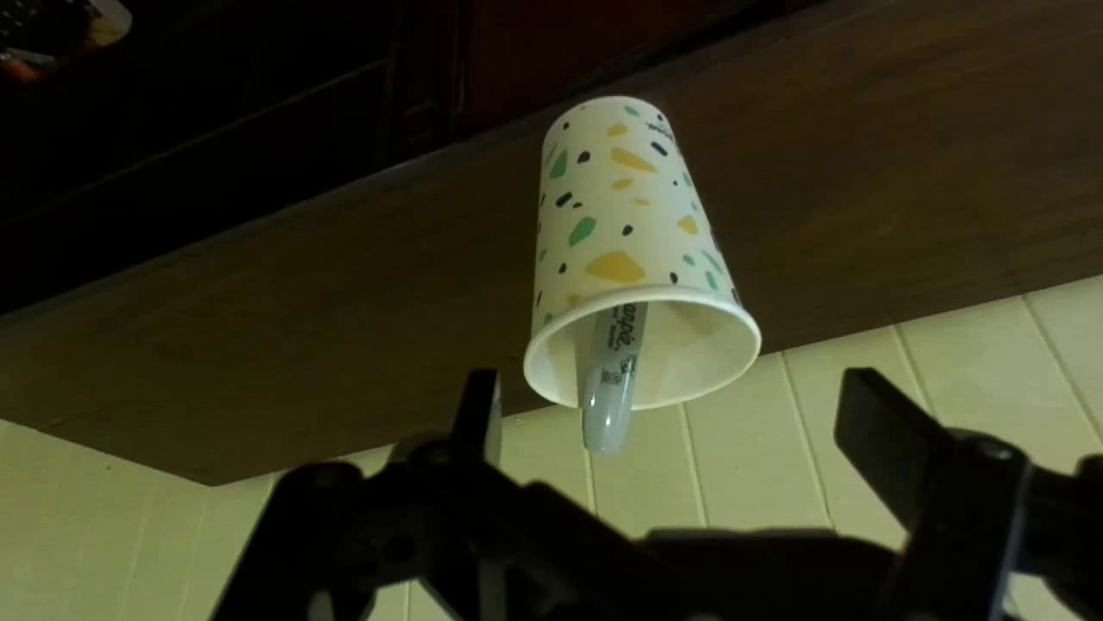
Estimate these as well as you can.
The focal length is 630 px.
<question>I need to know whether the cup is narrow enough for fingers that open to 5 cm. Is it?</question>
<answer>No</answer>
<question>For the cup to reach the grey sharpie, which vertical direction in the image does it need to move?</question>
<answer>Down</answer>
